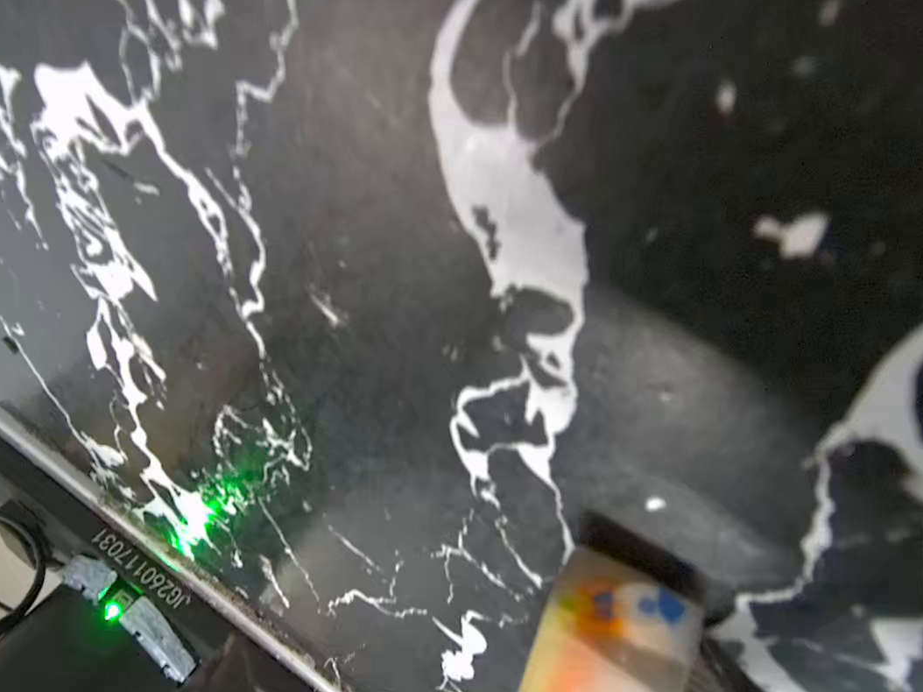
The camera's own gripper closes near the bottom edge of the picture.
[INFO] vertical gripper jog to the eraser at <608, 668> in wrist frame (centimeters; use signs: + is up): +0.8
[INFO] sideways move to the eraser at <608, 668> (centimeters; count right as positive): +1.9
